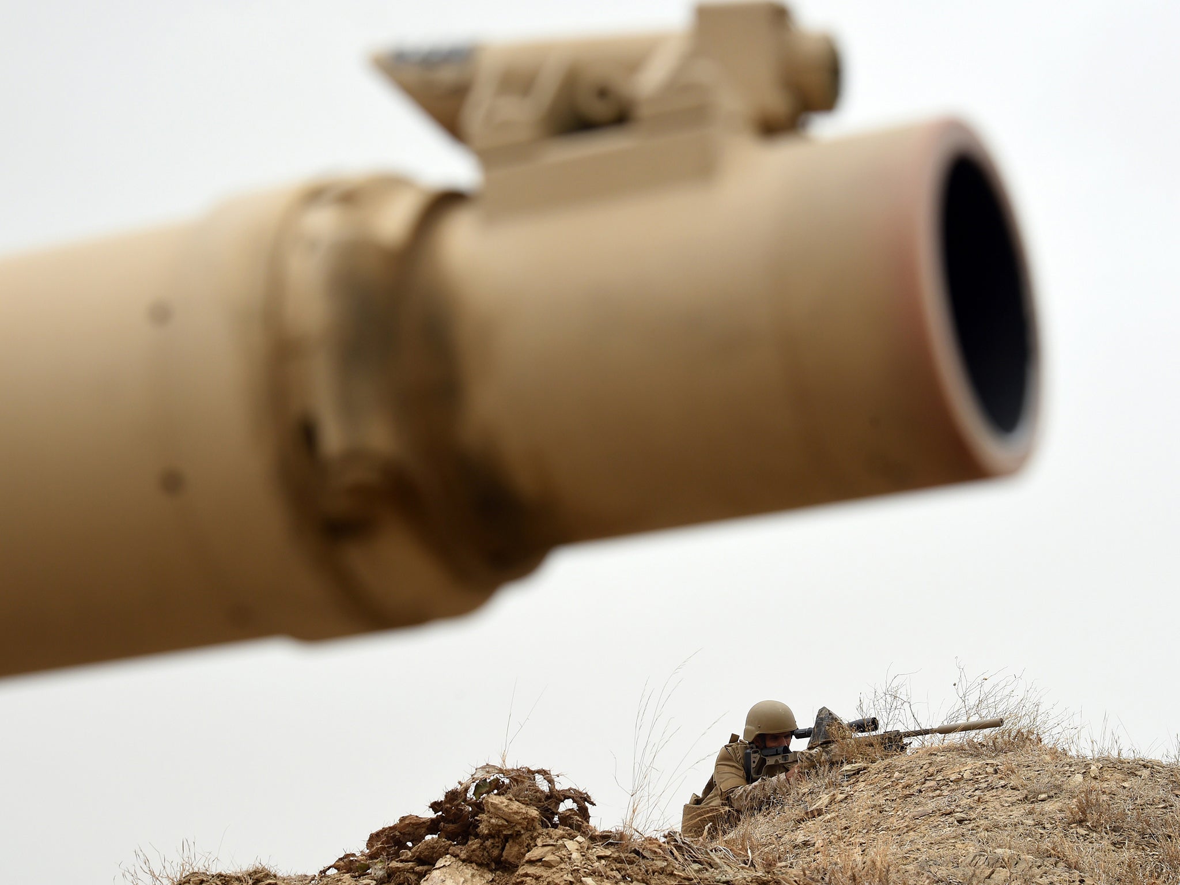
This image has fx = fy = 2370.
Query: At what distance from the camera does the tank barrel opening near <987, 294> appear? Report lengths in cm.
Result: 102.0
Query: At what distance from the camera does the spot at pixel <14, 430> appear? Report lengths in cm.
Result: 102.2
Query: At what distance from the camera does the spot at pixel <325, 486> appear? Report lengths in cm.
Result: 100.6
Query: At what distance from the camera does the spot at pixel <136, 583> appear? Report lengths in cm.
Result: 102.2
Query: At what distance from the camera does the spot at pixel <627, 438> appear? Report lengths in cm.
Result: 99.2
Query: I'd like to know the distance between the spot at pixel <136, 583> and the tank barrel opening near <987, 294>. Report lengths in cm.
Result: 38.8
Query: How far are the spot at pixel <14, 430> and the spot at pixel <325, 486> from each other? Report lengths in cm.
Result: 13.9
